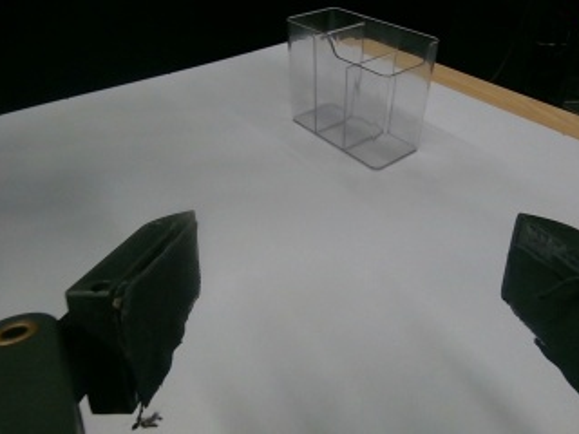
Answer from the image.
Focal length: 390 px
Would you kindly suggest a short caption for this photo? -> Gripper facing a clear divided container
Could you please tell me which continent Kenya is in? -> Africa
Compute the norm of the vector from the organizer at <364, 85> to the spot at pixel <373, 53>. Report lengths in cm. Answer in a sentence. -> The actual distance between the organizer at <364, 85> and the spot at pixel <373, 53> is close to 6.3 cm.
How far into the scene is the spot at pixel <444, 185>, counting from the camera? Report lengths in cm. Answer in a sentence. -> From the viewpoint of this photo, the spot at pixel <444, 185> is 32.1 cm away.
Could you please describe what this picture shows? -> A clear plastic container with dividers stands on a white surface with a wooden edge, seen between two dark gripper fingers against a black background.
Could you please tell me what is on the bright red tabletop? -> The tabletop is actually white; a clear divided container is on it.
